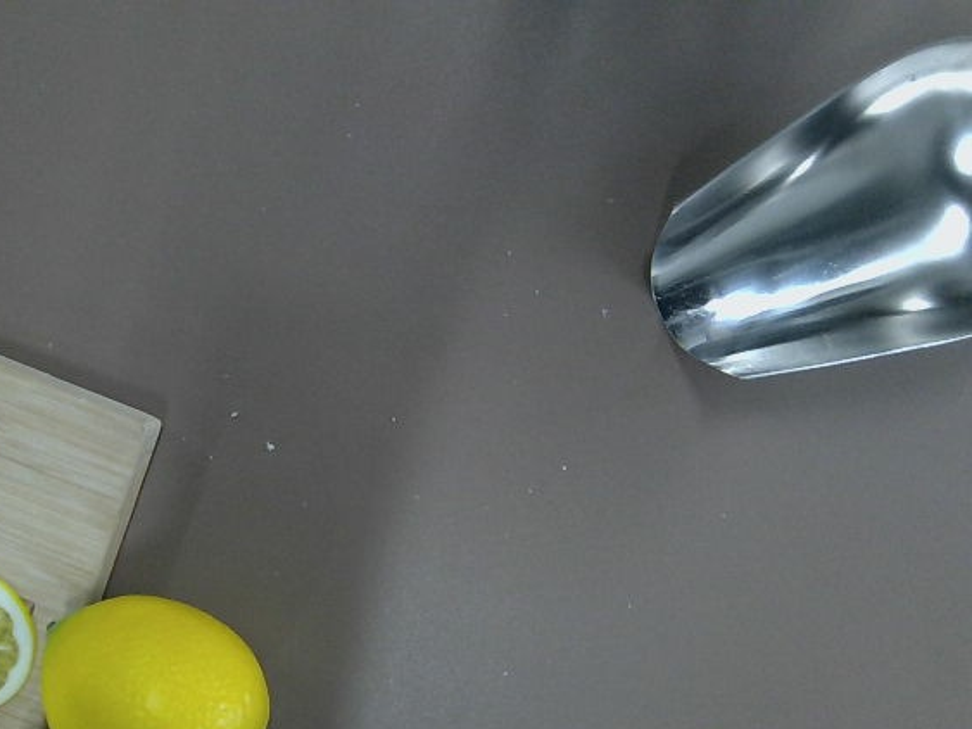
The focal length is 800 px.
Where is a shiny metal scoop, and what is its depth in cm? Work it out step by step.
Pixel: (824, 251)
Edges: (802, 120), (849, 360)
Size in pixels = √((849 − 802)² + (360 − 120)²) = 245 px
True size ≈ 9.0 cm
Distance from the camera = focal length × true size / size in pixels = 800 × 9.0 / 245 = 29.4 cm
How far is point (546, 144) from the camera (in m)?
0.31
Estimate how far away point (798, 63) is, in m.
0.30
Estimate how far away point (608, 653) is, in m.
0.32
